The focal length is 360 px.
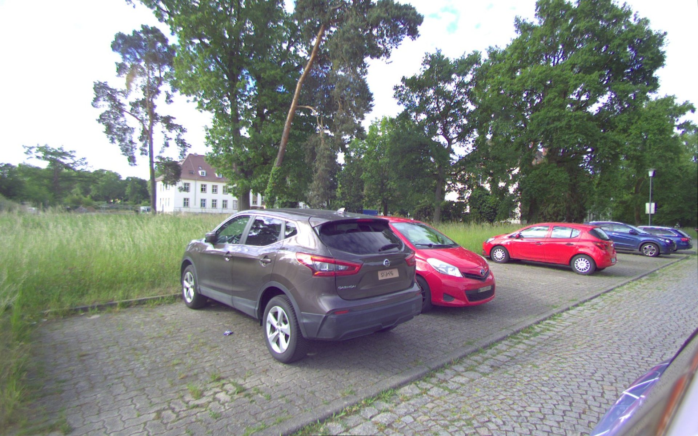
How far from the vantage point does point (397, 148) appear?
3815 centimetres

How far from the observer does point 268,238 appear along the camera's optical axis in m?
4.55

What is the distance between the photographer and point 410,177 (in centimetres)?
3657

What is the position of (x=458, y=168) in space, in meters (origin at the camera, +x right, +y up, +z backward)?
(12.48, 4.74, -39.45)

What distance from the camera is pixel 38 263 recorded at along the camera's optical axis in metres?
6.22

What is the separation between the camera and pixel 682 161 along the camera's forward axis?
187 ft

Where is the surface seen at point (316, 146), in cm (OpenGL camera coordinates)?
(-221, 510, -2827)

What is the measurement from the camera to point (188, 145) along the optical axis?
4222cm

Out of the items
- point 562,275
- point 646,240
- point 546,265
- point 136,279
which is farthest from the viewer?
point 646,240

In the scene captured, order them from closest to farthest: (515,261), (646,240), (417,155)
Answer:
(515,261) < (646,240) < (417,155)

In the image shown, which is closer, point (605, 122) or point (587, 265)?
point (587, 265)

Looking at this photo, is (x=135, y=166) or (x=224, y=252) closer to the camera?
(x=224, y=252)

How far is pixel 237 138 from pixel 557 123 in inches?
1169

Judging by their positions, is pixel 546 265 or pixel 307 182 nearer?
pixel 546 265

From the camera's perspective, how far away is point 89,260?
663 cm

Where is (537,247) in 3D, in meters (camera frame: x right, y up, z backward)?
(6.20, -1.05, -11.61)

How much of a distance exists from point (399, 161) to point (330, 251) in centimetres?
3323

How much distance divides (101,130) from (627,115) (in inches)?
2127

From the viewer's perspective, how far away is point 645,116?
34.0m

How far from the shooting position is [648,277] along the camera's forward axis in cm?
1043

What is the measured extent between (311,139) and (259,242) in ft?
79.8

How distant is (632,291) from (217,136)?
1170 inches

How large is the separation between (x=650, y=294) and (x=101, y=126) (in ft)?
156
